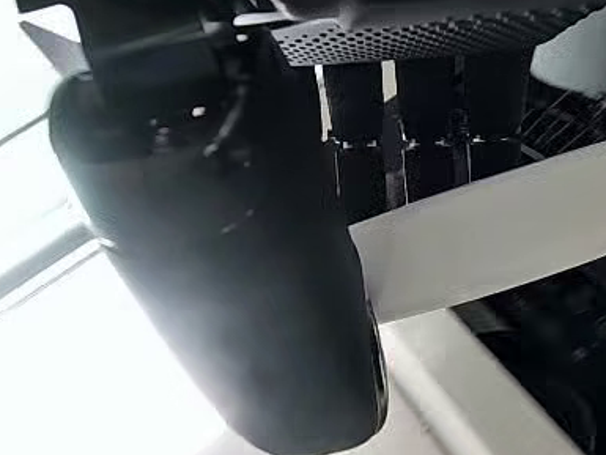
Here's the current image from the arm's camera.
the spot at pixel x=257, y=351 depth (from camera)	0.073 metres
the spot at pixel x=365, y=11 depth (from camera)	0.052 metres
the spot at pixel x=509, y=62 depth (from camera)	0.121 metres
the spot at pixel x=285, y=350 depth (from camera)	0.074 metres
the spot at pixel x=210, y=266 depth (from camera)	0.063 metres
